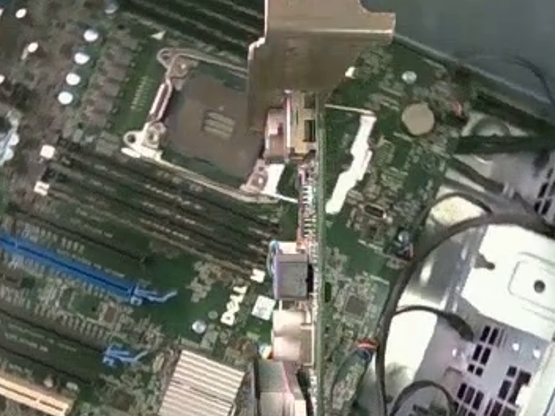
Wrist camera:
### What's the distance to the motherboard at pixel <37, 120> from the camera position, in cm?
roughly 38.6 cm

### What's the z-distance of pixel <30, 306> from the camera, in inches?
roughly 14.8 in

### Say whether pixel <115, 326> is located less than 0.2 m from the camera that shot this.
no

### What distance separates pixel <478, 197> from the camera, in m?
roughly 0.413 m

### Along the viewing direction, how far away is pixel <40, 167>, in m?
roughly 0.383 m

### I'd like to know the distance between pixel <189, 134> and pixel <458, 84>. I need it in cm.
roughly 17.1 cm

